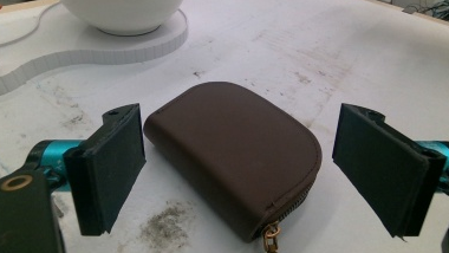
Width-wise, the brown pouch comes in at 111 mm.
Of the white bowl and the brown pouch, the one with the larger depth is the white bowl.
